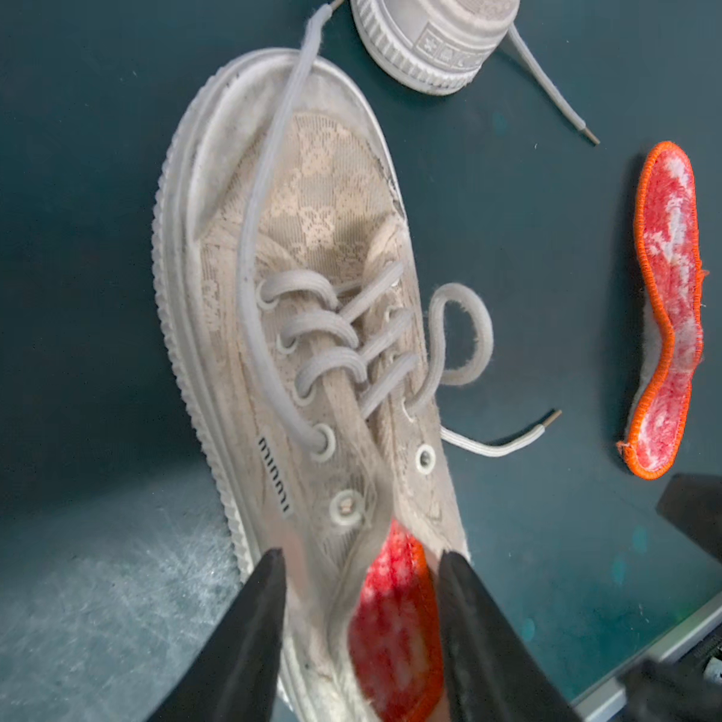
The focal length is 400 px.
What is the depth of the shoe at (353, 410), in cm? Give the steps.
Real size ~ 18.2 cm
Endpoints: (236, 59), (441, 672)
Size in pixels = sqrt((441 - 236)**2 + (672 - 59)**2) = 646 px
Depth = focal length * real size / size in pixels = 400 * 18.2 / 646 = 11.3 cm
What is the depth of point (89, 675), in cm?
14.3
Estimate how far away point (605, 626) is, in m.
0.260
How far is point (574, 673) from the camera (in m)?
0.246
